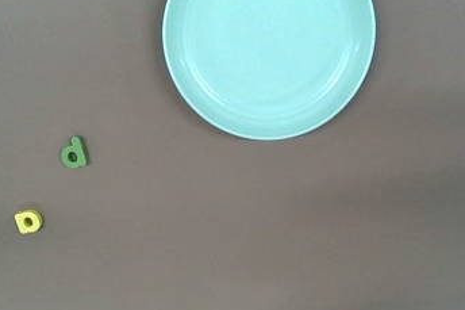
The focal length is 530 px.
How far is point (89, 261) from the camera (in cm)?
59.3
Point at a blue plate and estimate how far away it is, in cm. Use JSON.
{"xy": [271, 25], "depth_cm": 50.6}
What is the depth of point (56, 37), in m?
0.516
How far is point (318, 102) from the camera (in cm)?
52.3
